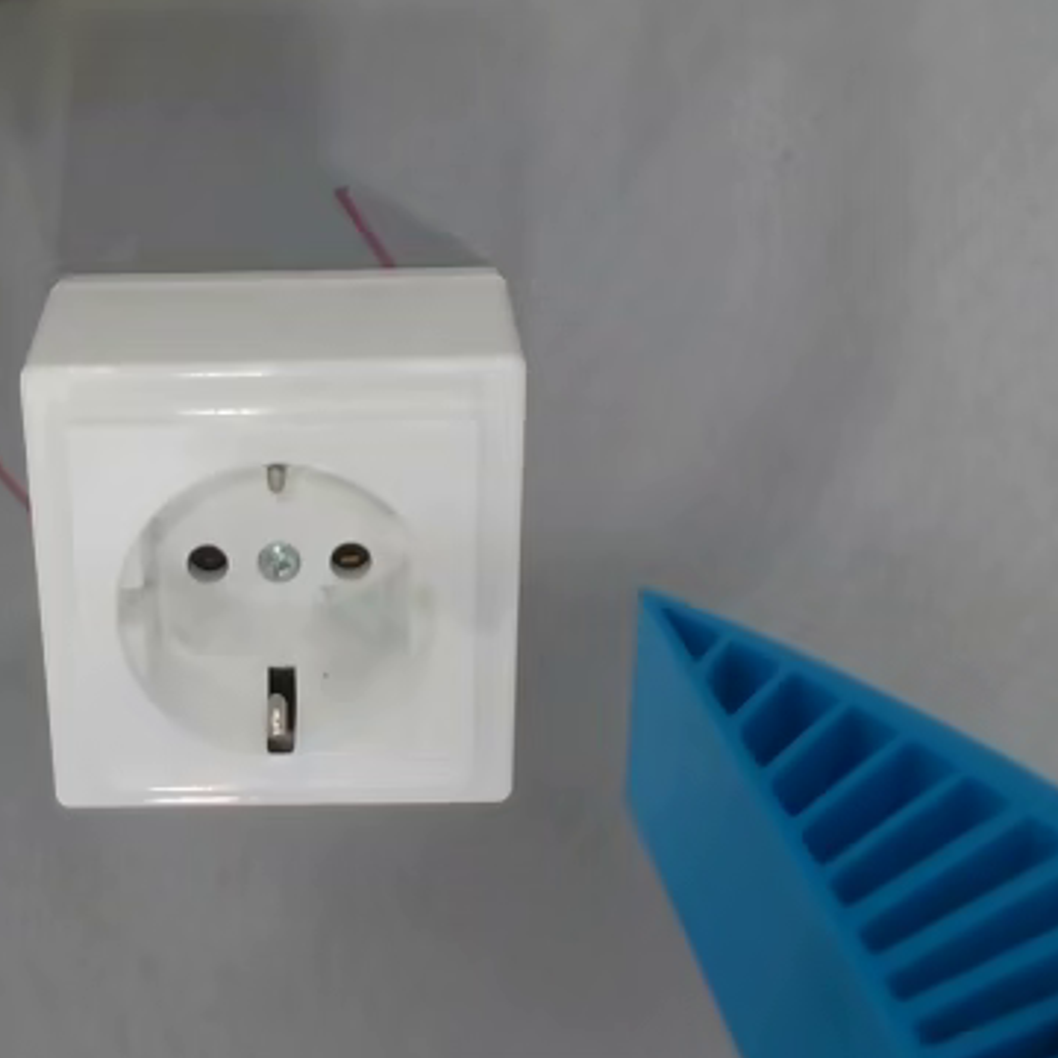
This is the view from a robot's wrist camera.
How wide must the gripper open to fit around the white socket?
~59 mm
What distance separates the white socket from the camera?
~212 mm
